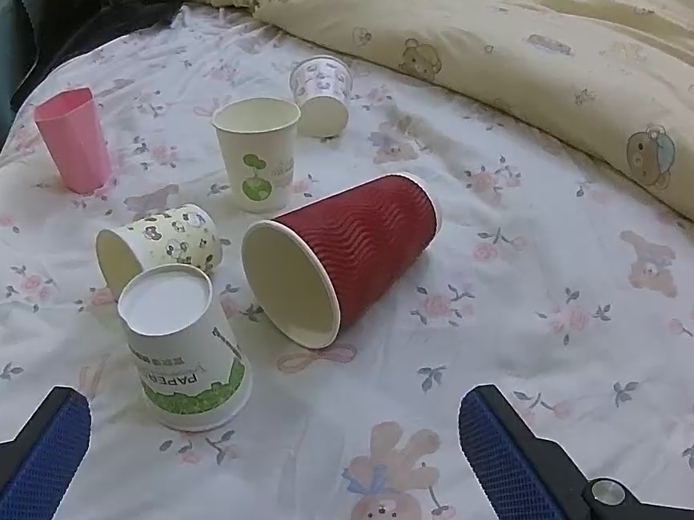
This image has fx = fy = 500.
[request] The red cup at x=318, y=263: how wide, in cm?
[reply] roughly 7.4 centimeters
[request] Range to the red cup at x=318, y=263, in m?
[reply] roughly 0.262 meters
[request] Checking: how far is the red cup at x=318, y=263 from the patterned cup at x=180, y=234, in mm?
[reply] roughly 109 millimeters
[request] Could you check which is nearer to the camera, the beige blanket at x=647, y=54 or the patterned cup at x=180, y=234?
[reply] the patterned cup
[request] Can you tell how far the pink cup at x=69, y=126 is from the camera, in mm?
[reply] roughly 422 millimeters
